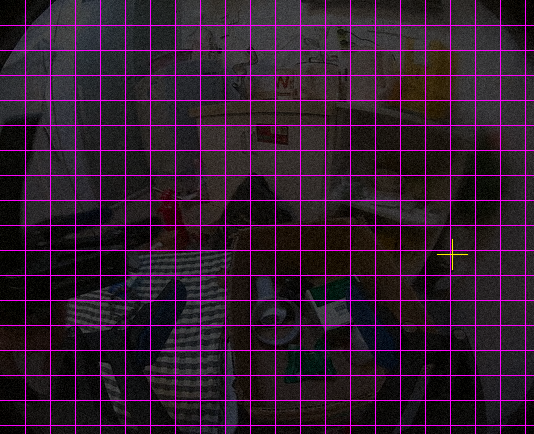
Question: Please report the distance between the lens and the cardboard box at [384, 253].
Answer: 27.3 cm

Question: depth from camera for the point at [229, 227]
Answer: 90.6 cm

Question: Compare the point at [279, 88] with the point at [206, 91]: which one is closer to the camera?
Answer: the point at [279, 88]

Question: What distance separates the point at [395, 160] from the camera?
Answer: 82.7 cm

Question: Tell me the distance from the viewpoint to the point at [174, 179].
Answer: 112.0 cm

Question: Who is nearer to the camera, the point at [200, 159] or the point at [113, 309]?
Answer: the point at [113, 309]

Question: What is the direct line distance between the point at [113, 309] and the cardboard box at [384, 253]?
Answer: 50.2 cm

